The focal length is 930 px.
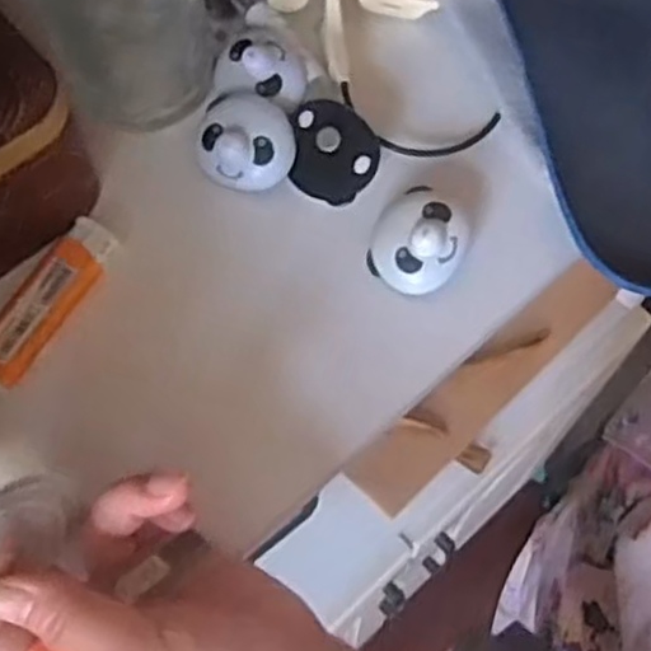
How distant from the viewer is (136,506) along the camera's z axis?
308mm

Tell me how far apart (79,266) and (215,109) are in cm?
9.3

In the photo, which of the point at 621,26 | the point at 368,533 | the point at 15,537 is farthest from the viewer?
the point at 368,533

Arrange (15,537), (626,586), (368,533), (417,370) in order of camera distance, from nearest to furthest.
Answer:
(15,537) → (626,586) → (417,370) → (368,533)

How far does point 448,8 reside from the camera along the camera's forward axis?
44.2 centimetres

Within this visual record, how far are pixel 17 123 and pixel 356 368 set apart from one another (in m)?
0.162

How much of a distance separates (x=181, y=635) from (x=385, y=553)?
46.0cm

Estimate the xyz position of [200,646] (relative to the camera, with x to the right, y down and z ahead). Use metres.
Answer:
(-0.039, 0.101, 0.295)

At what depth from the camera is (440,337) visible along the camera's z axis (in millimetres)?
401

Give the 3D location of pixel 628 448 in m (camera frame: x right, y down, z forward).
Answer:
(0.128, 0.052, 0.387)

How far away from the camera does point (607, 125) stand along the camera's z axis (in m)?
0.425

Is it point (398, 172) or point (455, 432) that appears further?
point (455, 432)

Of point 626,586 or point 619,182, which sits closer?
point 626,586

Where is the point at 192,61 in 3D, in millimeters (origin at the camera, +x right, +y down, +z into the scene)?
(-58, -117, 418)

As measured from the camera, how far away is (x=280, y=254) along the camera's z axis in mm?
419

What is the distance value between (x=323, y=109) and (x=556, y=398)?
0.453 metres

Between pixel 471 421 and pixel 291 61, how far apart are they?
40.8 cm

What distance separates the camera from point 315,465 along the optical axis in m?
0.378

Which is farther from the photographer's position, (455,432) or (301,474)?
(455,432)

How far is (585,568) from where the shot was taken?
40.9 centimetres

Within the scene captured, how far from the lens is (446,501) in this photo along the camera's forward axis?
2.468 feet

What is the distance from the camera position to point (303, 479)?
14.83 inches

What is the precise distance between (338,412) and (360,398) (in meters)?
0.011
